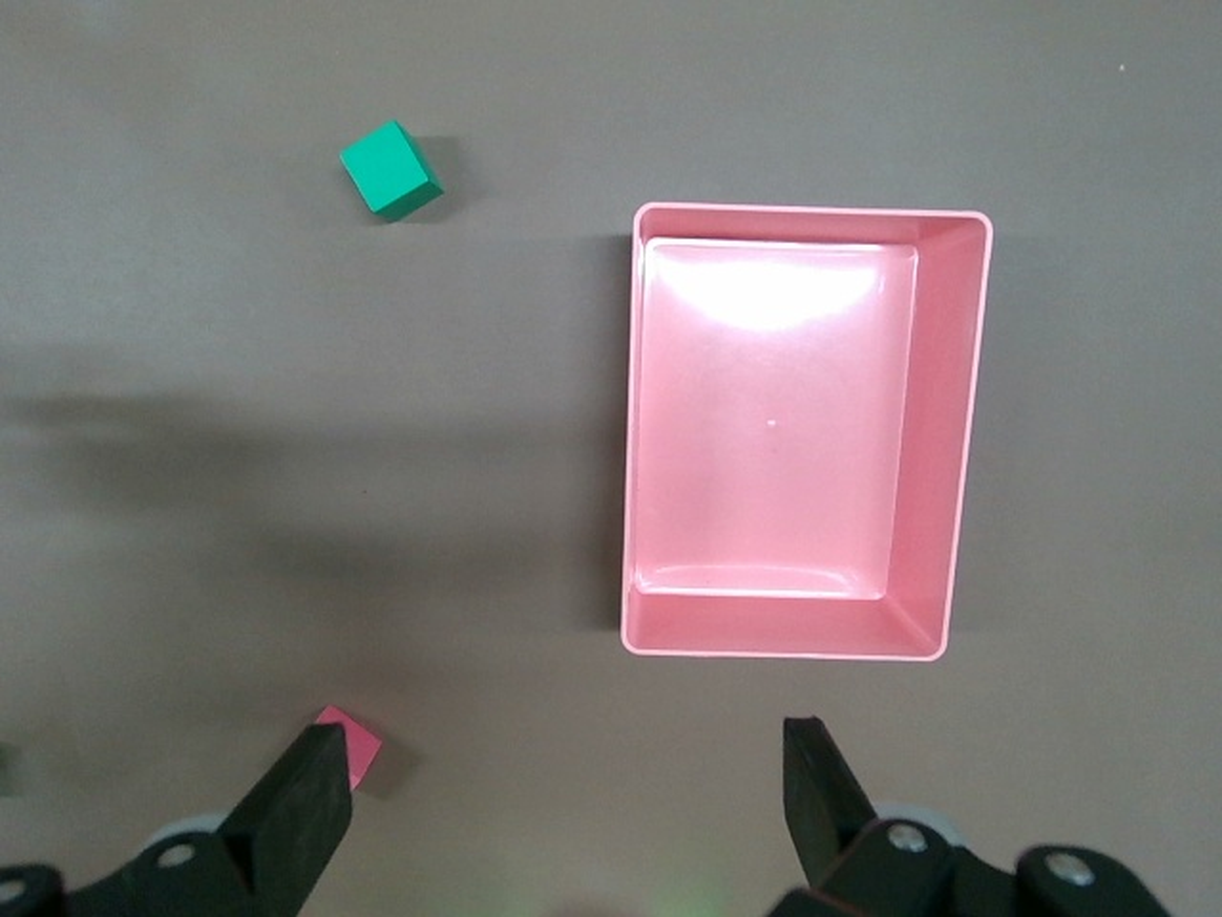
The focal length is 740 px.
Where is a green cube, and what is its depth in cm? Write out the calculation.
Position in the image: (388, 170)
Opposite edges: (358, 192), (423, 153)
Apparent size = √((423 − 358)² + (192 − 153)²) = 76 px
True size ≈ 5.7 cm
Depth = focal length × true size ÷ apparent size = 740 × 5.7 ÷ 76 = 55.5 cm
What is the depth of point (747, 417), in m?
0.613
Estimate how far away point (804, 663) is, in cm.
65.3
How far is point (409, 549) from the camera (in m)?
0.639
